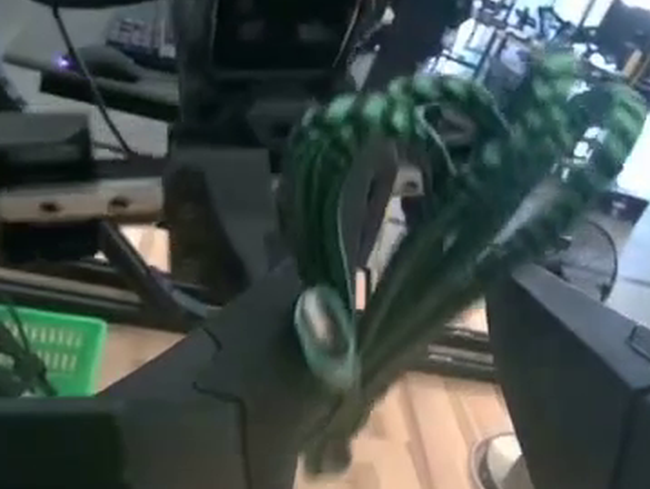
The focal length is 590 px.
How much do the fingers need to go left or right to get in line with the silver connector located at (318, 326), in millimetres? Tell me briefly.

Approximately 15 millimeters to the left.

